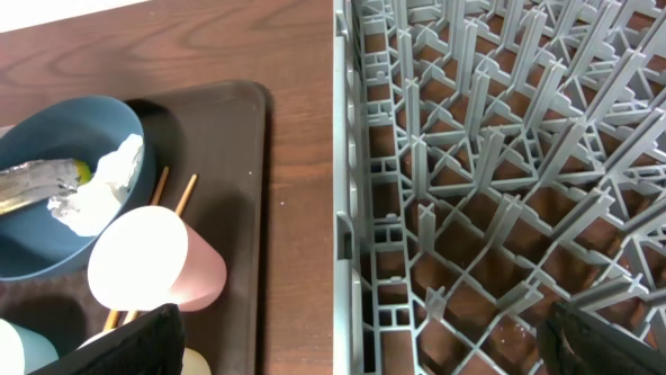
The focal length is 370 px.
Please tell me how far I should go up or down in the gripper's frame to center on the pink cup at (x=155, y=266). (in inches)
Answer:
It's 3.0 inches down in the gripper's frame.
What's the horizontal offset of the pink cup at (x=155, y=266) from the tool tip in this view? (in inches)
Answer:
About 5.6 inches to the left, I think.
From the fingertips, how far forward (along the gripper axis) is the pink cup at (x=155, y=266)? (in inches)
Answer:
About 5.5 inches.
